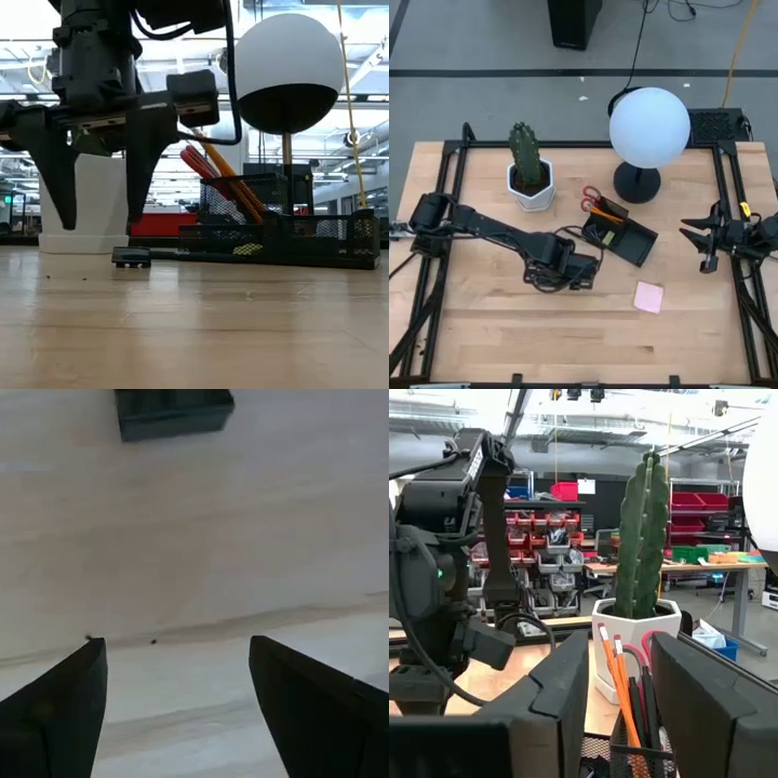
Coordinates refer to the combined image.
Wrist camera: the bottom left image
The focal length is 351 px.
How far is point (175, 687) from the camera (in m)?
0.160
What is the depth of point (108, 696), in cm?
15.7
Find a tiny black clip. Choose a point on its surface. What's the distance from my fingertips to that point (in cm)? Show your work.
Where the fingertips would meet: pixel (177, 648), depth ≈ 11.0 cm
Tiny black clip: pixel (173, 414), depth ≈ 10.1 cm
Ahead = object depth − fingertip depth = 10.1 − 11.0 = -0.9 cm
Right of the fingertips ≈ -0.2 cm
Down from the fingertips ≈ -6.9 cm
Total distance = √(ahead² + right² + down²) = √((-0.9)² + (-0.2)² + (-6.9)²) = 7.0 cm
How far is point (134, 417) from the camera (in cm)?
10.0
